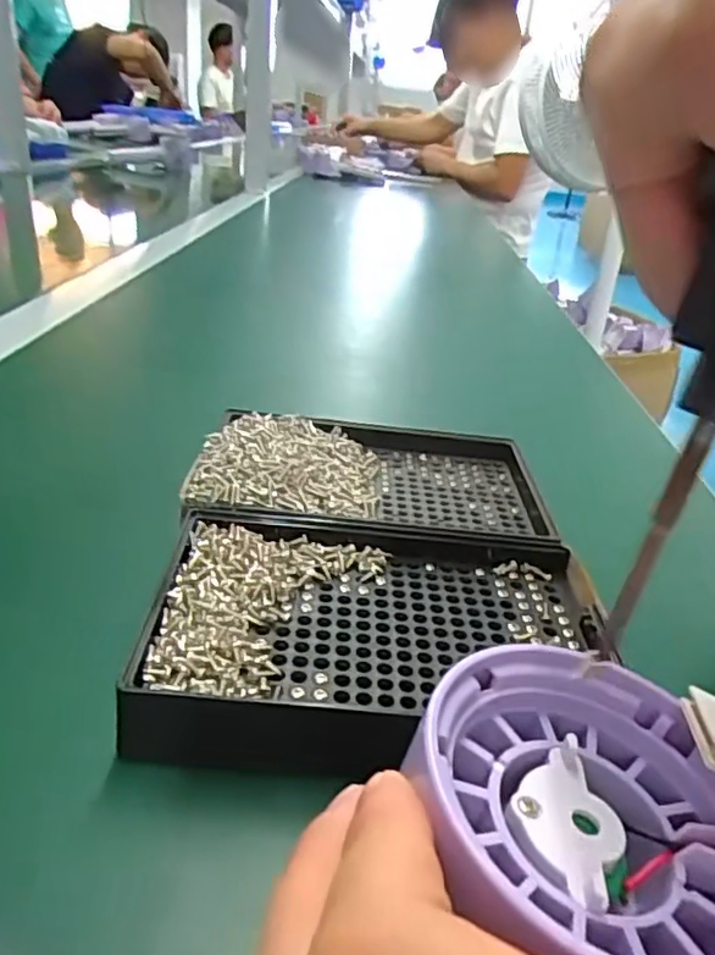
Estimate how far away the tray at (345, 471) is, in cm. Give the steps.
Edge pixels: (195, 457), (538, 494)
True size ≈ 14.3 cm
Size in pixels = √((538 − 195)² + (494 − 457)²) = 345 px
Focal length ≈ 710 px
Depth = focal length × true size ÷ size in pixels = 710 × 14.3 ÷ 345 = 29.4 cm
